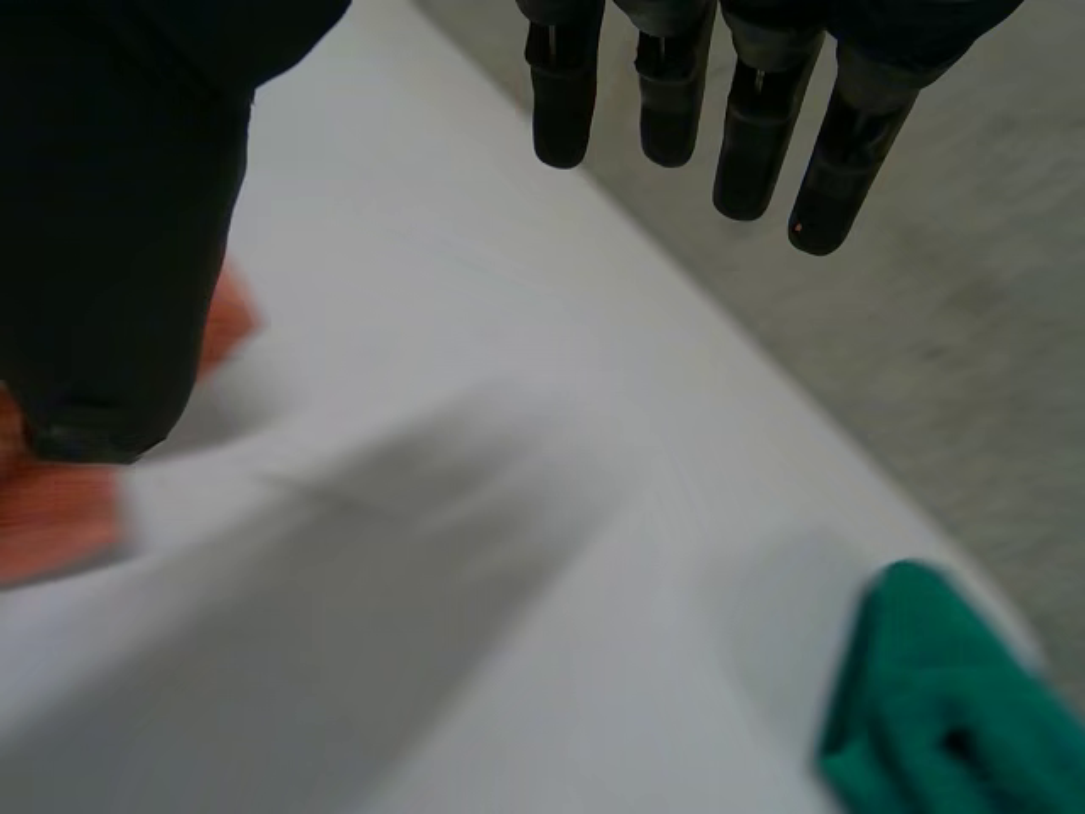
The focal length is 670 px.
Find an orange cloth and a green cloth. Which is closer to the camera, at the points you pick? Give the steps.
Orange cloth: pixel (68, 511), depth ≈ 18.0 cm
Green cloth: pixel (950, 702), depth ≈ 24.7 cm
Compare the depths: 18.0 < 24.7
Closer: orange cloth
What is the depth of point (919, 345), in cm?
58.3
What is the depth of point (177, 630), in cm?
18.7
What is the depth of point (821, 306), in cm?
61.4
